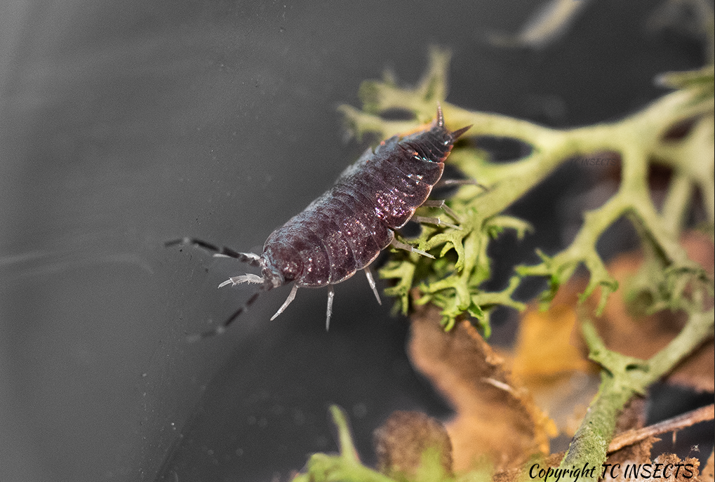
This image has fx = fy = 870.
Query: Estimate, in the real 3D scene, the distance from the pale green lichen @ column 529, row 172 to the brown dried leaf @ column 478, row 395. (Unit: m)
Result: 0.012m
